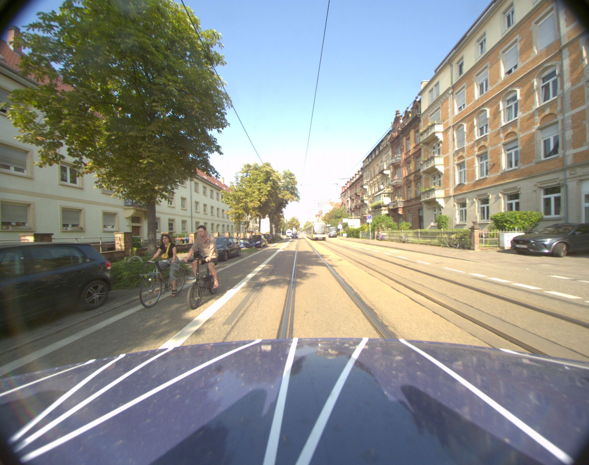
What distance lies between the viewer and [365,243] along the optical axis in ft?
84.4

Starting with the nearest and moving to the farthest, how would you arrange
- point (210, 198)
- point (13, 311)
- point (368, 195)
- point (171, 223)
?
point (13, 311)
point (171, 223)
point (210, 198)
point (368, 195)

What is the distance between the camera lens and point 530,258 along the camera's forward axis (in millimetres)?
10254

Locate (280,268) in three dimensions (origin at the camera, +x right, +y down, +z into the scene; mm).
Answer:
(-713, 1578, 9725)

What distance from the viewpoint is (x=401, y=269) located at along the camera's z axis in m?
8.66

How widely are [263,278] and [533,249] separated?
1282cm

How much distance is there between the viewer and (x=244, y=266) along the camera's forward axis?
10.7 metres

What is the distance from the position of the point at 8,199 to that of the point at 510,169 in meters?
33.3

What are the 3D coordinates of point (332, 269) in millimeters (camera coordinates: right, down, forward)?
(1615, 1509, 9078)

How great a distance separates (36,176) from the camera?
39.4 feet

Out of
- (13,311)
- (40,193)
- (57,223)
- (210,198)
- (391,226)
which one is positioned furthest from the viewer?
(210,198)

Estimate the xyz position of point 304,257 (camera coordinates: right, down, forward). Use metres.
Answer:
(0.54, 1.45, 13.09)

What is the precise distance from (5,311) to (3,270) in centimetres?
72

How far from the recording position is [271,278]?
7.62 meters

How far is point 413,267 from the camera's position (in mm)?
8842

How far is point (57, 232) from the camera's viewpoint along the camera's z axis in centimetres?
1303

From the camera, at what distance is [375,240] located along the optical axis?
2930 cm

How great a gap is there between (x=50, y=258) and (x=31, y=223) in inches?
513

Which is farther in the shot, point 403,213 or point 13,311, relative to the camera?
point 403,213

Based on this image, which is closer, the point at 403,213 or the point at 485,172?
the point at 485,172

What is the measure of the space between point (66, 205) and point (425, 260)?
2225cm

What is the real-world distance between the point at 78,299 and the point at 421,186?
31.0 m

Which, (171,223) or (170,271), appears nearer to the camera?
(170,271)
